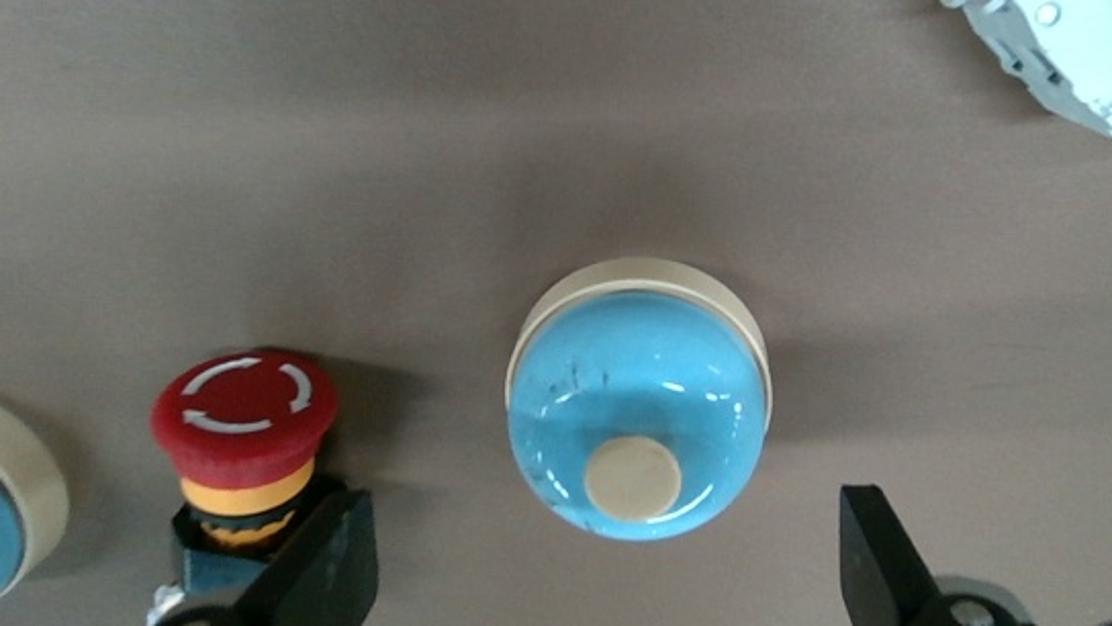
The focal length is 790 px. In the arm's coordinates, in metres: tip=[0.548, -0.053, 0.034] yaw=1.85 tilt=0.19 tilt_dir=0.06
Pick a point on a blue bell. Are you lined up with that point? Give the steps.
Blue bell: at (636, 399)
Where the gripper would land: (606, 502)
Offset right in the image ≈ 0.006 m
Offset up in the image ≈ 0.020 m
Image right, in the arm's axes = (cos(yaw), sin(yaw)) = (cos(1.85), sin(1.85)) = (-0.276, 0.961)
Image up, in the arm's axes = (-sin(yaw), cos(yaw)) = (-0.961, -0.276)
Move = offset right × image right + offset up × image up = 0.006 × (-0.276, 0.961) + 0.020 × (-0.961, -0.276) = (-0.021, 0.000) m
Target = tip + move = (0.548, -0.053) + (-0.021, 0.000) = (0.527, -0.053) m
Length of the move = √((-0.021)² + 0.000²) = 0.021 m
Lined up (within 0.02 m)? 0.021 ≥ 0.02, so no
